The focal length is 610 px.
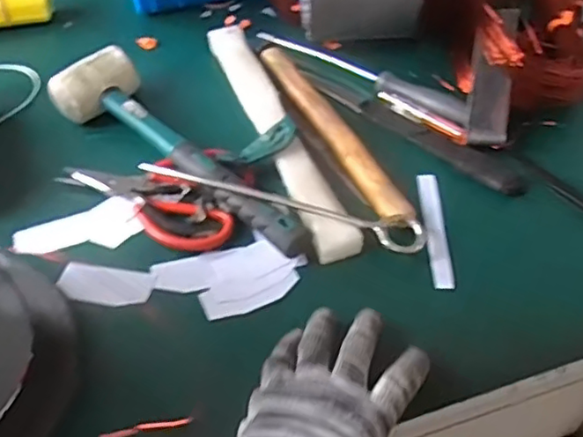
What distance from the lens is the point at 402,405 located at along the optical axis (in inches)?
13.83

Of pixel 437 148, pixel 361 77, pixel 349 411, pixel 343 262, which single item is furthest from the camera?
pixel 361 77

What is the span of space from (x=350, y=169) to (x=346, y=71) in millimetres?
153

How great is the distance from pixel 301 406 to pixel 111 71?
35.9 centimetres

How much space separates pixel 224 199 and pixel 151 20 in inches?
12.02

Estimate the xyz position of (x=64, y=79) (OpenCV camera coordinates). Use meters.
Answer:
(-0.199, -0.122, 0.538)

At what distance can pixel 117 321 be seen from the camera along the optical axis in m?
0.436

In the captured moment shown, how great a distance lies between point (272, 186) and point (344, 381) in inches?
7.50

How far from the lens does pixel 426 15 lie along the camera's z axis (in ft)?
1.879

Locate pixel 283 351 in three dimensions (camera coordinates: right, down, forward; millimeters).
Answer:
(-5, 82, 379)

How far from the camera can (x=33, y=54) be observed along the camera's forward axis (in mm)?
659

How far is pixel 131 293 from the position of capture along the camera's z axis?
44.2 cm

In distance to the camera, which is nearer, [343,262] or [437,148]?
[343,262]

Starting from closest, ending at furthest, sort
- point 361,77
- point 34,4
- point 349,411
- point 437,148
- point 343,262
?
point 349,411 → point 343,262 → point 437,148 → point 361,77 → point 34,4

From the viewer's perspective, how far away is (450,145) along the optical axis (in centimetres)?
51.5

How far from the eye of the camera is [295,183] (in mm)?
488

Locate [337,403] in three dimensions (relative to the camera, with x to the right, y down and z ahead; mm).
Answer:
(26, 102, 339)

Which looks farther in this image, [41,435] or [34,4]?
[34,4]

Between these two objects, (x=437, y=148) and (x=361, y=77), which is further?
(x=361, y=77)

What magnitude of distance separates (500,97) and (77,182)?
35.8cm

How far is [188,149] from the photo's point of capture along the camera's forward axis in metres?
0.501

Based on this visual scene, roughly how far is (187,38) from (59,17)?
0.496 feet

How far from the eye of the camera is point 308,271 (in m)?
0.454
